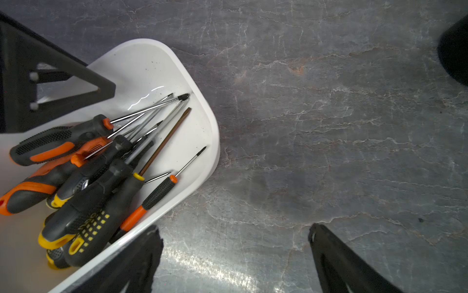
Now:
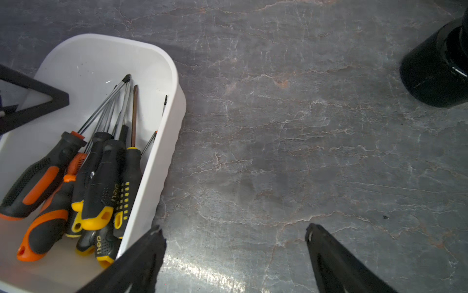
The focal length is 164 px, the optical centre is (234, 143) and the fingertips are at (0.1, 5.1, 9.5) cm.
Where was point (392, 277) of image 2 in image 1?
[430, 290]
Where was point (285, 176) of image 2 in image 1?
[302, 173]
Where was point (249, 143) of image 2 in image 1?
[261, 137]
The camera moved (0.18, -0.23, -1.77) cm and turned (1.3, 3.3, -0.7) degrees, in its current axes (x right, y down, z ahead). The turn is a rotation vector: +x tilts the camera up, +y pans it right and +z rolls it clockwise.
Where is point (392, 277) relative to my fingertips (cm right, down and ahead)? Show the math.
Same point in image 1: (430, 290)
Lens distortion: small
Corrected for the turn = (430, 290) rotated by (-1.3, -3.3, 0.7) degrees = (410, 289)
Shift in x = 410 - 392 = 18 px
Pixels from centre = 410 - 234 = 176 px
Depth = (focal length * move right - pixels from centre * move ahead) / shift = (164 * 0.18 - 176 * (-1.77)) / 18 = (29.52 - (-311.52)) / 18 = 341.04 / 18 = 18.9 cm
Right of the camera ~ 18.2 cm
Down from the camera ~ 14.5 cm
From the fingertips = (right, down, depth) - fingertips = (18.2, 14.5, 18.9) - (0.1, 5.1, 9.5) = (18.1, 9.4, 9.4) cm
Is that point where the fingertips would close? no
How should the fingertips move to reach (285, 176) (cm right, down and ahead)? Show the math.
Same point in image 1: (302, 173)
Lens distortion: small
Corrected for the turn = (302, 173) rotated by (-1.3, -3.3, 0.7) degrees = (291, 177)
Shift in x = 291 - 285 = 6 px, too small to triangulate
Depth by eye ~ 21.2 cm
Right of the camera ~ 6.6 cm
Down from the camera ~ 4.0 cm
From the fingertips = (right, down, depth) - fingertips = (6.6, 4.0, 21.2) - (0.1, 5.1, 9.5) = (6.5, -1.1, 11.7) cm
Is that point where the fingertips would close? no
